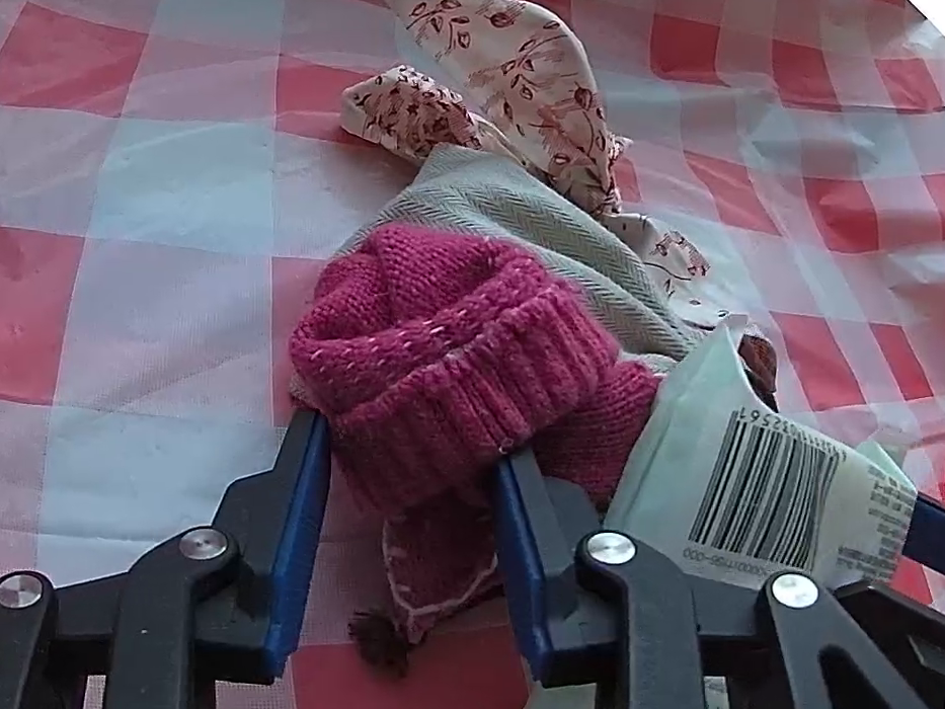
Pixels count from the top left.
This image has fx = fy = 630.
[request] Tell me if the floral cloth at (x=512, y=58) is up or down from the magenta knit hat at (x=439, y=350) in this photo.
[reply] up
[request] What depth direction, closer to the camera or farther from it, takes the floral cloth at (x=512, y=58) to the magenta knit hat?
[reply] closer
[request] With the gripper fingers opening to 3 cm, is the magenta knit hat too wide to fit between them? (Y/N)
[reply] Y
